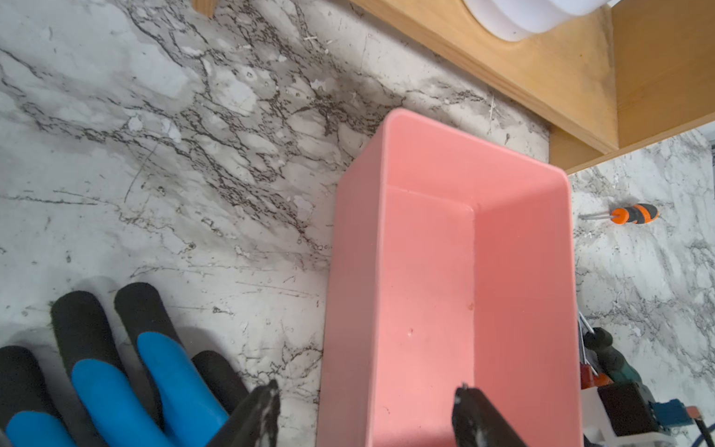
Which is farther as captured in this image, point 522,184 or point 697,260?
point 697,260

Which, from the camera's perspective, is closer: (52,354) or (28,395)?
(28,395)

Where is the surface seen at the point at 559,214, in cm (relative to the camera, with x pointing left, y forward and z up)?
(-14.4, 22.0, 0.6)

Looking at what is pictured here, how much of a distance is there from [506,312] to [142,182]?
0.27 metres

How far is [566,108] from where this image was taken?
251 millimetres

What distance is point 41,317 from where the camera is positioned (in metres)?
0.16

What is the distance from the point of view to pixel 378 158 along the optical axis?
17.0 cm

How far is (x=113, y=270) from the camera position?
6.75 inches

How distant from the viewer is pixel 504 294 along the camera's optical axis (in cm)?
25.3

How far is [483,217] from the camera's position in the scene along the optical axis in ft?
0.91

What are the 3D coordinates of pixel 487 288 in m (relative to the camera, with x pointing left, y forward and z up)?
(-0.112, 0.267, -0.053)

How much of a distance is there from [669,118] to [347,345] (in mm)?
304

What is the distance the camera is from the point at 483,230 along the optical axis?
0.909 ft

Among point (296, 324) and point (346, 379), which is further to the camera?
point (296, 324)

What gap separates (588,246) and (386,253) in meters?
0.29

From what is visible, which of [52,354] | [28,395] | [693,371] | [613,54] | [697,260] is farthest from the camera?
[697,260]

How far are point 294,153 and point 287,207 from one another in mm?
37

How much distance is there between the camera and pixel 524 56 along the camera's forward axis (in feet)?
0.77

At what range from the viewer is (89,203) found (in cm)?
17.0

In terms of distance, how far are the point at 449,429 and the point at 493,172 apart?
7.61 inches

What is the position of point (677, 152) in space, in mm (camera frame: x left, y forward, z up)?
(-548, 523, 114)

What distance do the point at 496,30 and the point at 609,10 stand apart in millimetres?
197

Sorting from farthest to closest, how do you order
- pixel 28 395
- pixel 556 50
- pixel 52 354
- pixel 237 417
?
pixel 556 50
pixel 52 354
pixel 28 395
pixel 237 417
